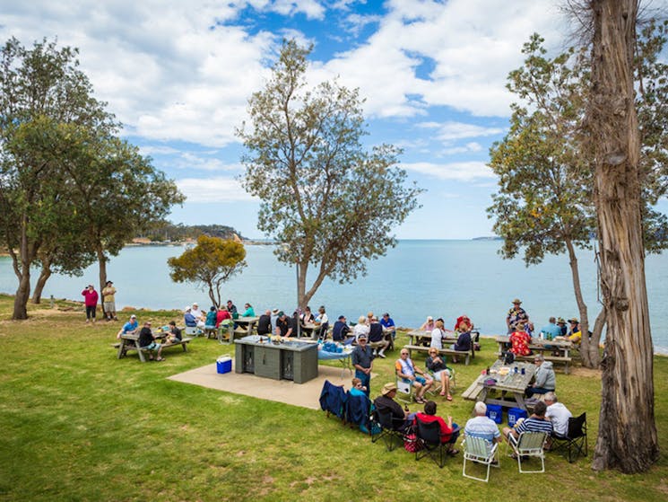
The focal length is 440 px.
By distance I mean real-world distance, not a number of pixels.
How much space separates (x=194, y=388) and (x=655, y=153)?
482 inches

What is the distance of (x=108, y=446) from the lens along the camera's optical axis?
21.8 ft

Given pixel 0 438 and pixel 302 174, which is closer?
pixel 0 438

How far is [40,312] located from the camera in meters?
21.6

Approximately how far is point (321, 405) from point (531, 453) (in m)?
3.56

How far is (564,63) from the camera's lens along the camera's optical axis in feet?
32.6

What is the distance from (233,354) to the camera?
13.1 m

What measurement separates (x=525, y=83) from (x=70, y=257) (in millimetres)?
24220

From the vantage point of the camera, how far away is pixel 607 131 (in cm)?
634

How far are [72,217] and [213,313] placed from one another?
7717 mm

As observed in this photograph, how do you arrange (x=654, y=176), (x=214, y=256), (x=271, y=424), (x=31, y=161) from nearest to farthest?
(x=271, y=424)
(x=654, y=176)
(x=31, y=161)
(x=214, y=256)

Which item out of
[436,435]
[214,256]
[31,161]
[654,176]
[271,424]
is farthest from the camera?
[214,256]

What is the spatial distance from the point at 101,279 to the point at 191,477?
15677 millimetres

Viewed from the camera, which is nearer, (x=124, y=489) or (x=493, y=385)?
(x=124, y=489)

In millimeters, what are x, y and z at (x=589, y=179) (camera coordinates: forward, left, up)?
(10602, -6164, 1730)

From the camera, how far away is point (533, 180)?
41.6ft

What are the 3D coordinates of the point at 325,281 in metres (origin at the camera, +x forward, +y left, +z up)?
(68.25, 1.25, -4.73)

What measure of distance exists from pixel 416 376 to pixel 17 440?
7.18 metres

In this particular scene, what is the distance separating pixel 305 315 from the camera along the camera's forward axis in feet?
52.9

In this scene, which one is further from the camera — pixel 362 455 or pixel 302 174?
pixel 302 174

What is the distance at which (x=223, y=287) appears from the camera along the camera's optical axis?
55594 millimetres

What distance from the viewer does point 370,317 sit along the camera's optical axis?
1373 centimetres

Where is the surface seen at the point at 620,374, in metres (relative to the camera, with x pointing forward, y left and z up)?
(6.25, -4.07, -1.75)
